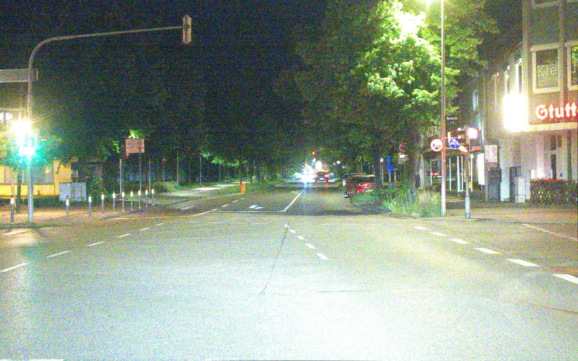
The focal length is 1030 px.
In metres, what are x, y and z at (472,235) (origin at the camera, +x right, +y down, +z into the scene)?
(4.75, 1.48, 26.35)

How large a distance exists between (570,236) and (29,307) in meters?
16.9

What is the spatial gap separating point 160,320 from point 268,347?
6.58ft

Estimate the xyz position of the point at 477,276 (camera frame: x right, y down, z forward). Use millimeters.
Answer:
(2867, 1499, 15581)

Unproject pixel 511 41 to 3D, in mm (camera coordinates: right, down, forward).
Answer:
(10581, -6319, 48634)

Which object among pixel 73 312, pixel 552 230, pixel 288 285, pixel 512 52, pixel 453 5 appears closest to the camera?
pixel 73 312

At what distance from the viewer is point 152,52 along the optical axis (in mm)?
65046

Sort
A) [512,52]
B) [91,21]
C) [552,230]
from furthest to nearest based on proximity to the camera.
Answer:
[91,21]
[512,52]
[552,230]

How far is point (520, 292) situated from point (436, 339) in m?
4.15

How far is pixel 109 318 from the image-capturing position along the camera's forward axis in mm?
10684

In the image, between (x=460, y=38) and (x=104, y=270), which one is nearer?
(x=104, y=270)

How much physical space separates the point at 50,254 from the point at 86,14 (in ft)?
133

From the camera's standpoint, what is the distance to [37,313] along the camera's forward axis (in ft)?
36.2

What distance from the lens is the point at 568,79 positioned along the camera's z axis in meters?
39.3

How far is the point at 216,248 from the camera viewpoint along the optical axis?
21.3 m

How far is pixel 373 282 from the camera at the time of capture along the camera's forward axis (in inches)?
576

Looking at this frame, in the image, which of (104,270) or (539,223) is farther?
(539,223)

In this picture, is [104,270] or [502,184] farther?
[502,184]

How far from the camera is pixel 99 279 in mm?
14547

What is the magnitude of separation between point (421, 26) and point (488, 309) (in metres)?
27.7

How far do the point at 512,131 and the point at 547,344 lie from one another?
3901cm

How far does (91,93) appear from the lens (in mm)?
58805

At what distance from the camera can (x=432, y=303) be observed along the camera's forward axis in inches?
485
